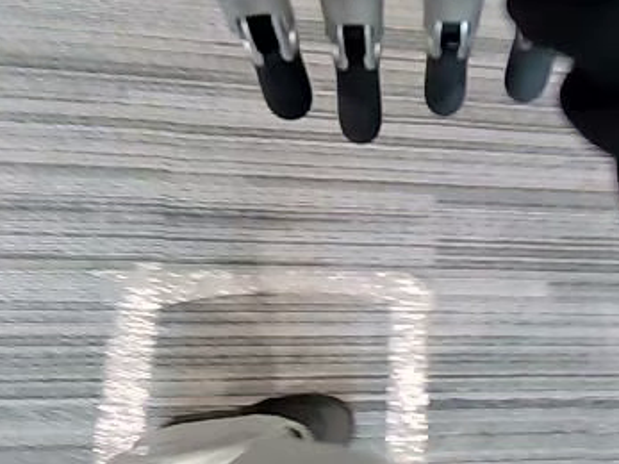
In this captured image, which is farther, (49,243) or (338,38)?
(49,243)

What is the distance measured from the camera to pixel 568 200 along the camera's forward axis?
1.920 feet

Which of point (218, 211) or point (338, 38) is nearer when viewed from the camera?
point (338, 38)

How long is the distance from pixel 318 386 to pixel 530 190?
0.321 metres

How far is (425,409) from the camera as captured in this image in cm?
55.1

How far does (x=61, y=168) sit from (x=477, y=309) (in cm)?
45.2

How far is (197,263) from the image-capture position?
58.2cm

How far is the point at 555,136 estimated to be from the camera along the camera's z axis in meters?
0.599

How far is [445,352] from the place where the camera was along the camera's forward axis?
0.560 meters

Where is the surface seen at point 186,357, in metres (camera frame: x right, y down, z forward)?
(-0.117, 0.124, 0.568)

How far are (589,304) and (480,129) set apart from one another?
23.8 cm

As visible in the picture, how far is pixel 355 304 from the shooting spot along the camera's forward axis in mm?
571

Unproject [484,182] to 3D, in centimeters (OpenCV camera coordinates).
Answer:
(20.0, -5.7, 59.0)

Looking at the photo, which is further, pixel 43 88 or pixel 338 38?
pixel 43 88

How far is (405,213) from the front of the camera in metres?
0.586

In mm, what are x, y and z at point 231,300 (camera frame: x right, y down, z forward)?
(-76, 70, 575)

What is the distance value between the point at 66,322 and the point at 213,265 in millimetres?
143

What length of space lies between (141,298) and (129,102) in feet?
0.673

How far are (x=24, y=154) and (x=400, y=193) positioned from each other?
0.380 metres

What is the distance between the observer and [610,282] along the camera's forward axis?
568 millimetres

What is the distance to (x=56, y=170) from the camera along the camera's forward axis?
1.966 ft
